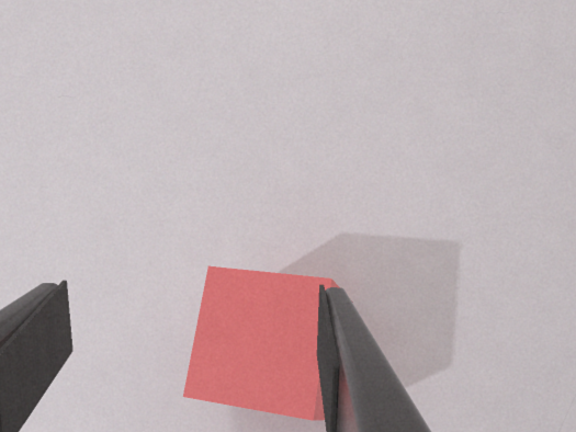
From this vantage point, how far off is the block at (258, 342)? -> 21.2 centimeters.
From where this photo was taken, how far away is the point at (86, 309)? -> 29.2 centimeters.
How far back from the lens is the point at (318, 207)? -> 27.6 centimeters.
